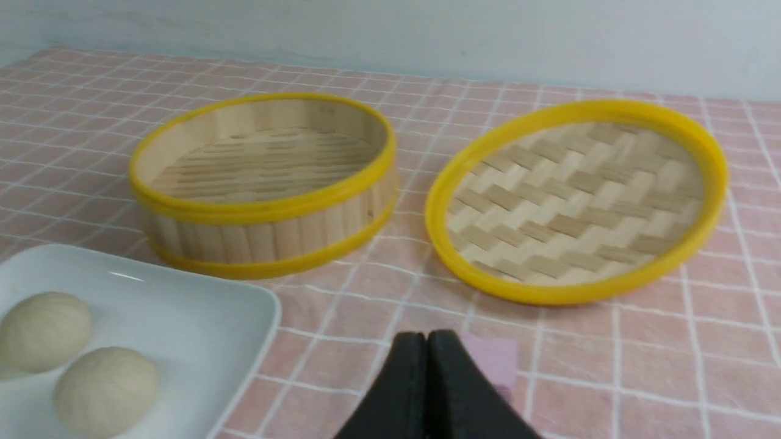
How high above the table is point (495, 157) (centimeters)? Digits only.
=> 3.1
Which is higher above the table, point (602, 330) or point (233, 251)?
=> point (233, 251)
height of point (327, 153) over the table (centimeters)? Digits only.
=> 2.5
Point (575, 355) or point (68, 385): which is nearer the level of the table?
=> point (575, 355)
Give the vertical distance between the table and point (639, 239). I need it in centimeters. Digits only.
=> 3.6
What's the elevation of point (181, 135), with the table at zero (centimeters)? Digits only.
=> 5.3
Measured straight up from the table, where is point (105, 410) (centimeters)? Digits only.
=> 3.1
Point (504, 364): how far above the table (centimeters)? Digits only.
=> 3.5
